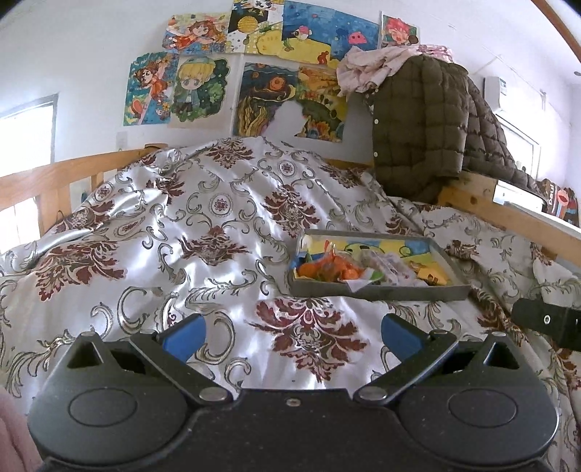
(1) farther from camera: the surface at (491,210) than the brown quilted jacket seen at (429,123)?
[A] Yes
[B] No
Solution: B
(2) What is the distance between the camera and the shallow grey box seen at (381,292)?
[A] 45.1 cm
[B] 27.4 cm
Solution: A
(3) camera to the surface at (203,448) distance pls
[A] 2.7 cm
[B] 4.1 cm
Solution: B
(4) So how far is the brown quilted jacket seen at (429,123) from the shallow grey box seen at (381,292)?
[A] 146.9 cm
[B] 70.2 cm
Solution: B
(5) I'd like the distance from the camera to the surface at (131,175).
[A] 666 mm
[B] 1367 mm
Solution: A
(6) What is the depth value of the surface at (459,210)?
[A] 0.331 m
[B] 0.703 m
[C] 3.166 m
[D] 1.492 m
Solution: B
